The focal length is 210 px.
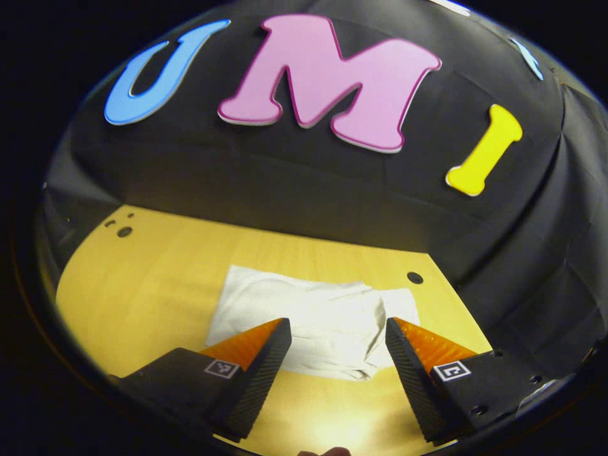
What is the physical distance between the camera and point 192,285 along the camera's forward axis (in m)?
0.347

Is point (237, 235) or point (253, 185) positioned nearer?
point (253, 185)

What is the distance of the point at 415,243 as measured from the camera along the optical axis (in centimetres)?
54.2

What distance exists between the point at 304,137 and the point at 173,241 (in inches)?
16.15

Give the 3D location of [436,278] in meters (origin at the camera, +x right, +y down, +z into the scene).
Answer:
(0.388, 0.172, 0.491)

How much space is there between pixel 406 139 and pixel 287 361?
0.483m

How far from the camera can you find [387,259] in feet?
1.712

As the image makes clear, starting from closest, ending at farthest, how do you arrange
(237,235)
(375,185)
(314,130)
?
(314,130)
(375,185)
(237,235)

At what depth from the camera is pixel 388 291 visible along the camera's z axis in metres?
0.408

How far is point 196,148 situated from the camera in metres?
0.334

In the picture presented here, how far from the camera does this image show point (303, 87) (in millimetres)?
253

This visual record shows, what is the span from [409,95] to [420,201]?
283 millimetres

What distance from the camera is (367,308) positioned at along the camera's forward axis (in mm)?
346

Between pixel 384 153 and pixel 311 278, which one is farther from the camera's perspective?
pixel 311 278

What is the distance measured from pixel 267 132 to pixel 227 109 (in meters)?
0.092

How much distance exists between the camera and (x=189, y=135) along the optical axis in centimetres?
31.0

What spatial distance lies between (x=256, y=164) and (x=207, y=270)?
26.3 cm

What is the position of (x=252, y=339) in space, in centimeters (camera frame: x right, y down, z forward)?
(-3.7, 8.0, 11.1)

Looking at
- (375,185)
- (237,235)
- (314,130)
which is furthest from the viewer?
(237,235)

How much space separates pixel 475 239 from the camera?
0.514 meters

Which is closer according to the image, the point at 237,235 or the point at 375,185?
the point at 375,185

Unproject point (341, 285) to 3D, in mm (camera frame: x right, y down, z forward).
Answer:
(74, 138, 401)

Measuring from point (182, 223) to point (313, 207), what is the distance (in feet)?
1.236
